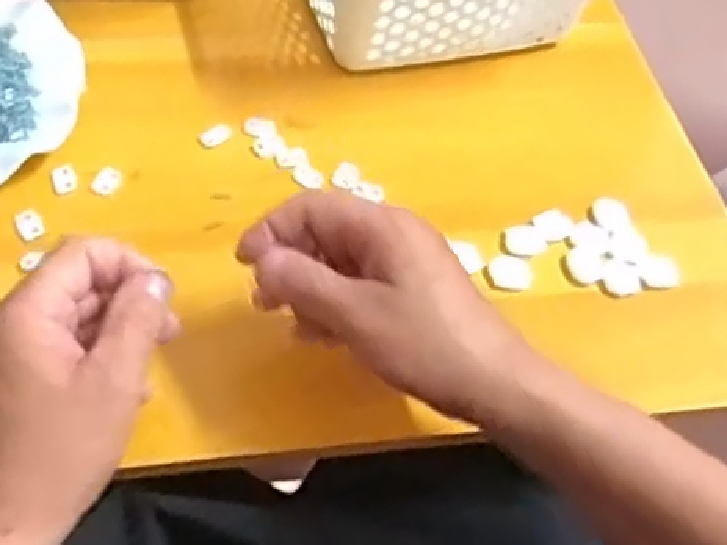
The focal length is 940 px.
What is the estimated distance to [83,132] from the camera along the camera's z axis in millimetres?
554

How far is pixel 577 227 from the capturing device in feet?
1.834

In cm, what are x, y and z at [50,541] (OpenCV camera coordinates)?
(-11.9, 10.1, 36.2)

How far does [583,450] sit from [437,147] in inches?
10.24

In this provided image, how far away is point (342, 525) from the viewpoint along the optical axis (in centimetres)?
49.4

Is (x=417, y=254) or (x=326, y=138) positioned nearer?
(x=417, y=254)

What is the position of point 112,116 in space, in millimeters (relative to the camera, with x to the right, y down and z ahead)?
(-156, -96, 562)

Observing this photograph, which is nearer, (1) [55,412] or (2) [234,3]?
(1) [55,412]

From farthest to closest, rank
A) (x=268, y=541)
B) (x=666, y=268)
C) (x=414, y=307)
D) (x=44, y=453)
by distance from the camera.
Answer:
(x=666, y=268)
(x=268, y=541)
(x=414, y=307)
(x=44, y=453)

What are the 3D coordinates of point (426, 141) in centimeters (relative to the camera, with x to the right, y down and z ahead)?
(4.0, -8.4, 60.0)

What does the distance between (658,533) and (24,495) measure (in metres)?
0.248

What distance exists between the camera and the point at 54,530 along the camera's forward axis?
14.24 inches

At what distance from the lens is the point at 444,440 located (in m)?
0.487

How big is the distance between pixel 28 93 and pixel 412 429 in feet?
0.983

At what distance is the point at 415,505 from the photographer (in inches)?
19.77

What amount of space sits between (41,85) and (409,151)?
9.17 inches

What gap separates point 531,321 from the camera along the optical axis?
537 millimetres

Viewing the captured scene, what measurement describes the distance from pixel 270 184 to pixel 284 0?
0.170 metres

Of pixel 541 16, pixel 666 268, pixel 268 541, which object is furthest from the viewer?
pixel 541 16

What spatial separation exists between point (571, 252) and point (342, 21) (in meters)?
0.201

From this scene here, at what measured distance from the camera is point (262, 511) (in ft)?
1.589

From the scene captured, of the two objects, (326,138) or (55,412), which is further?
(326,138)

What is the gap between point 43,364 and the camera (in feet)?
1.192
